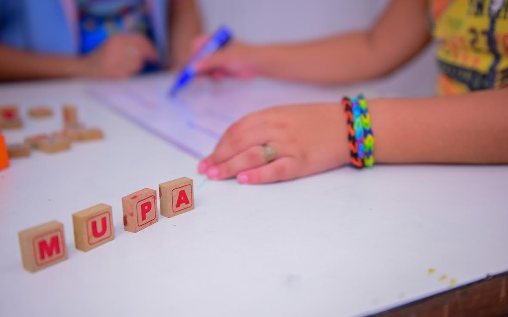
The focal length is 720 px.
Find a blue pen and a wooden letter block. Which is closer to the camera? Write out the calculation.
Blue pen: pixel (200, 56), depth ≈ 81.7 cm
Wooden letter block: pixel (42, 246), depth ≈ 39.4 cm
Compare the depths: 39.4 < 81.7
Answer: wooden letter block
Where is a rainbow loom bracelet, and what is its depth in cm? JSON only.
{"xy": [359, 132], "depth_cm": 51.8}
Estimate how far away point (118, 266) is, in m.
0.400
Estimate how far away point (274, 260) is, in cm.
40.3
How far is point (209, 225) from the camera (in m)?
0.440
